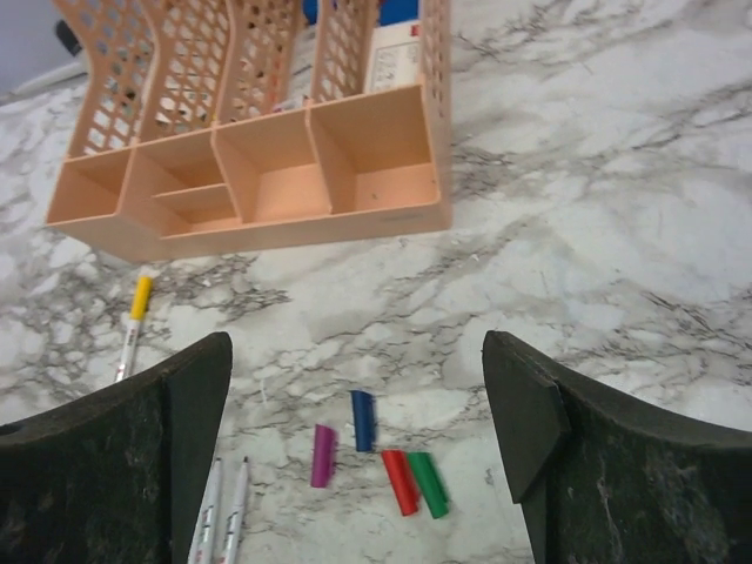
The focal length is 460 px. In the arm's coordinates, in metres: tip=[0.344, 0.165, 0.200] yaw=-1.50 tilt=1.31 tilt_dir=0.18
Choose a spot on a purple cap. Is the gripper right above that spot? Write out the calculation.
Purple cap: pixel (324, 440)
Spot straight below the gripper: (465, 414)
Offset right in the picture ≈ -0.097 m
Offset up in the picture ≈ -0.013 m
Picture right, in the arm's axes = (cos(yaw), sin(yaw)) = (cos(-1.50), sin(-1.50)) = (0.071, -0.997)
Picture up, in the arm's axes = (-sin(yaw), cos(yaw)) = (0.997, 0.071)
Move = offset right × picture right + offset up × picture up = -0.097 × (0.071, -0.997) + (-0.013) × (0.997, 0.071) = (-0.020, 0.096) m
Target = tip + move = (0.344, 0.165) + (-0.020, 0.096) = (0.324, 0.261) m
Distance to move = √((-0.020)² + 0.096²) = 0.098 m
Lined up (within 0.02 m)? 0.098 ≥ 0.02, so no
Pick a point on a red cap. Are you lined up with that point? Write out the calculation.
Red cap: pixel (395, 458)
Spot straight below the gripper: (465, 414)
Offset right in the picture ≈ -0.047 m
Offset up in the picture ≈ -0.027 m
Picture right, in the arm's axes = (cos(yaw), sin(yaw)) = (cos(-1.50), sin(-1.50)) = (0.071, -0.997)
Picture up, in the arm's axes = (-sin(yaw), cos(yaw)) = (0.997, 0.071)
Move = offset right × picture right + offset up × picture up = -0.047 × (0.071, -0.997) + (-0.027) × (0.997, 0.071) = (-0.030, 0.045) m
Target = tip + move = (0.344, 0.165) + (-0.030, 0.045) = (0.314, 0.210) m
Distance to move = √((-0.030)² + 0.045²) = 0.054 m
Lined up (within 0.02 m)? 0.054 ≥ 0.02, so no
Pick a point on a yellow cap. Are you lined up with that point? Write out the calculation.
Yellow cap: pixel (145, 282)
Spot straight below the gripper: (465, 414)
Offset right in the picture ≈ -0.284 m
Offset up in the picture ≈ 0.132 m
Picture right, in the arm's axes = (cos(yaw), sin(yaw)) = (cos(-1.50), sin(-1.50)) = (0.071, -0.997)
Picture up, in the arm's axes = (-sin(yaw), cos(yaw)) = (0.997, 0.071)
Move = offset right × picture right + offset up × picture up = -0.284 × (0.071, -0.997) + 0.132 × (0.997, 0.071) = (0.111, 0.293) m
Target = tip + move = (0.344, 0.165) + (0.111, 0.293) = (0.455, 0.458) m
Distance to move = √(0.111² + 0.293²) = 0.313 m
Lined up (within 0.02 m)? 0.313 ≥ 0.02, so no
